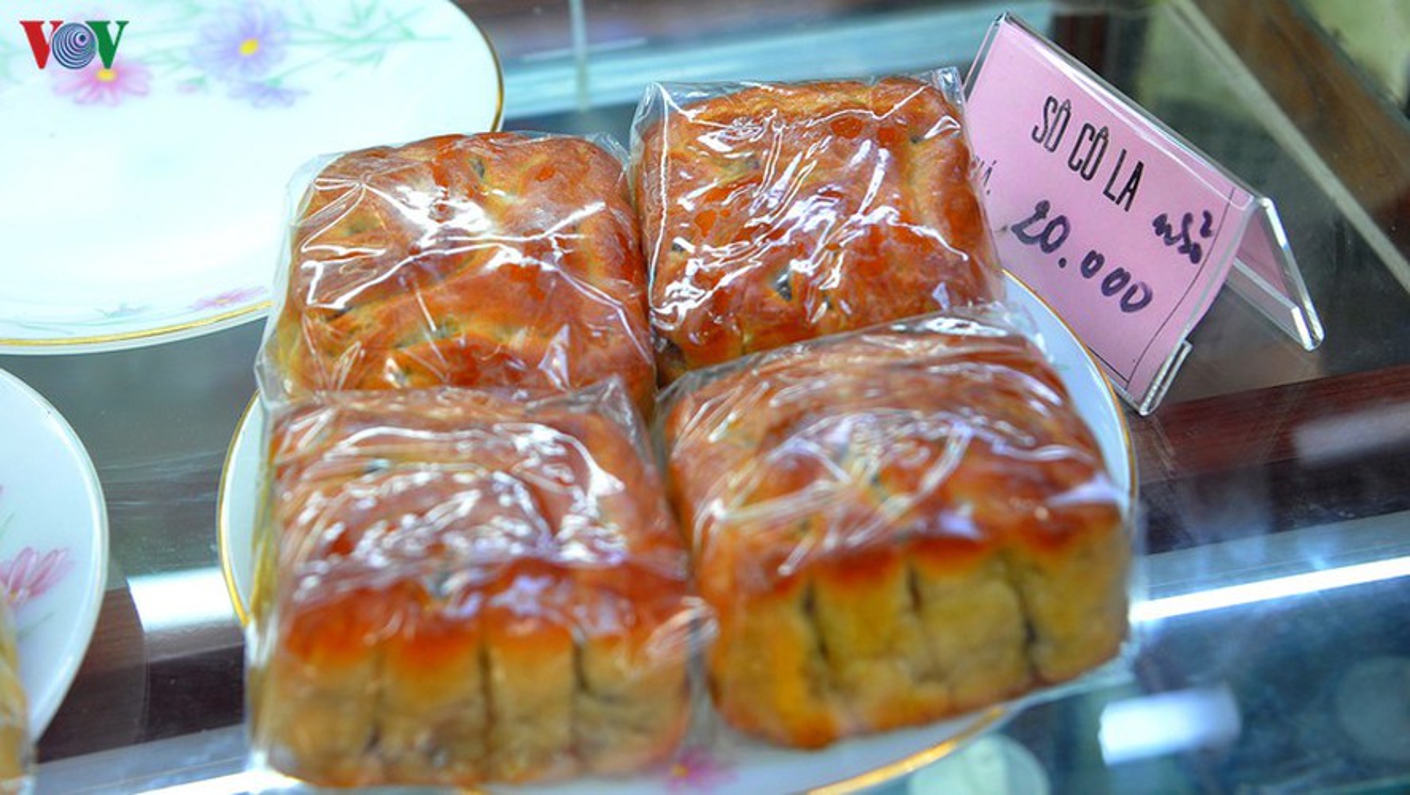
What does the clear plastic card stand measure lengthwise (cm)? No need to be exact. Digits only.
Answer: 10
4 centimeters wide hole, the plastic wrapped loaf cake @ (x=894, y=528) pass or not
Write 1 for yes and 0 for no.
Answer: 0
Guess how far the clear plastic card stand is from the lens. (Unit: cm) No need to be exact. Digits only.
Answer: 47
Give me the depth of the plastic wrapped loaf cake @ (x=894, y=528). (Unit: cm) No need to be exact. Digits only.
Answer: 37
